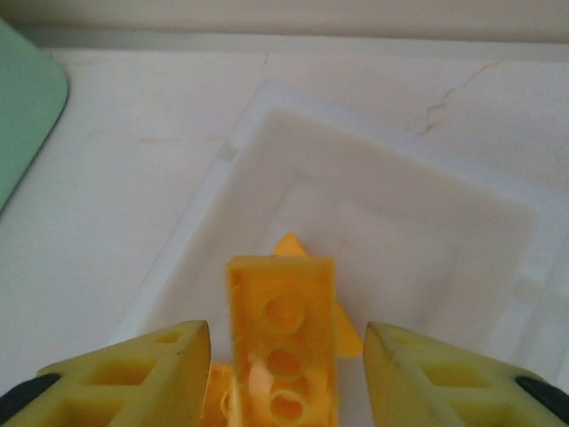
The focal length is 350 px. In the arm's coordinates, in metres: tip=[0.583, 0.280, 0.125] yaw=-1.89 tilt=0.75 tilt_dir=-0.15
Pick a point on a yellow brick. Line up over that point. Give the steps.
Yellow brick: pixel (282, 347)
Going straight down, the gripper lands at: (292, 335)
Offset right in the image ≈ -0.003 m
Offset up in the image ≈ -0.003 m
Image right, in the arm's axes = (cos(yaw), sin(yaw)) = (cos(-1.89), sin(-1.89)) = (-0.314, -0.949)
Image up, in the arm's axes = (-sin(yaw), cos(yaw)) = (0.949, -0.314)
Move = offset right × image right + offset up × image up = -0.003 × (-0.314, -0.949) + (-0.003) × (0.949, -0.314) = (-0.002, 0.004) m
New position = tip + move = (0.583, 0.280) + (-0.002, 0.004) = (0.581, 0.284) m
Distance to move = √((-0.002)² + 0.004²) = 0.004 m
Lined up already (within 0.02 m)? 0.004 < 0.02, so yes
